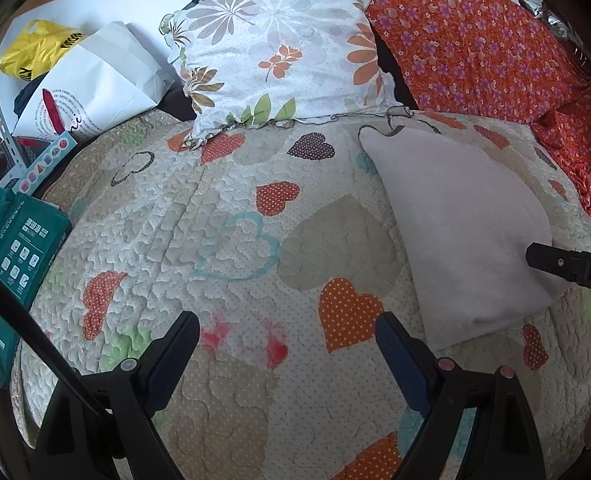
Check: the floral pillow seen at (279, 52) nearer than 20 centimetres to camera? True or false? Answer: false
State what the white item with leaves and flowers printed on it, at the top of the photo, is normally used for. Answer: Resting your head on
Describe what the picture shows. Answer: Black gripper jaws reach over a bed with a heart-patterned quilt, a folded pale pinkish-grey cloth, a white floral pillow, red flowered fabric, and some bags and a teal package at the left.
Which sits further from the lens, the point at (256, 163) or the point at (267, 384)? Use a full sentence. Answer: Of the point at (267, 384) and the point at (256, 163), the one sitting further away is the point at (256, 163).
